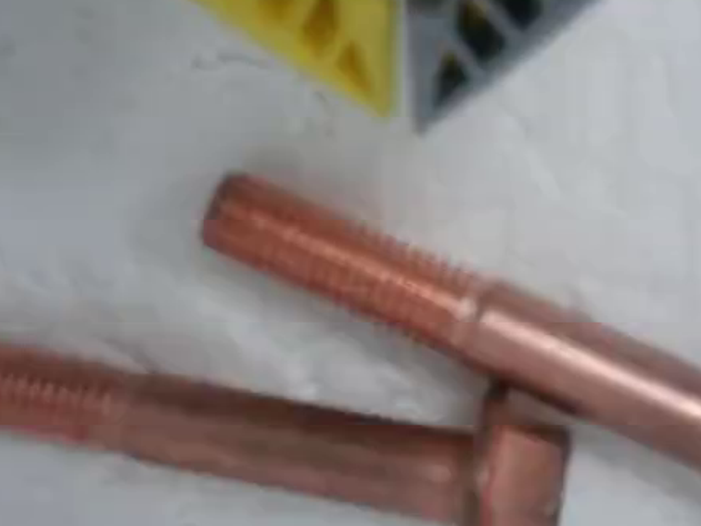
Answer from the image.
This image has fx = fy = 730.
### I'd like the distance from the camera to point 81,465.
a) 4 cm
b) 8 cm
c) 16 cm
c

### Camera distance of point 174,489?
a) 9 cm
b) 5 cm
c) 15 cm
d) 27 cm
c

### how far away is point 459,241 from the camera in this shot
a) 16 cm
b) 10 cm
a

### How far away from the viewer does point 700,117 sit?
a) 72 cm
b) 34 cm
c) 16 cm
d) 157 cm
c

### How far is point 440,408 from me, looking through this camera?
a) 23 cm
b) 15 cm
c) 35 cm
b

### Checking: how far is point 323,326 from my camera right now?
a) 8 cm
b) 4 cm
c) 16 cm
c

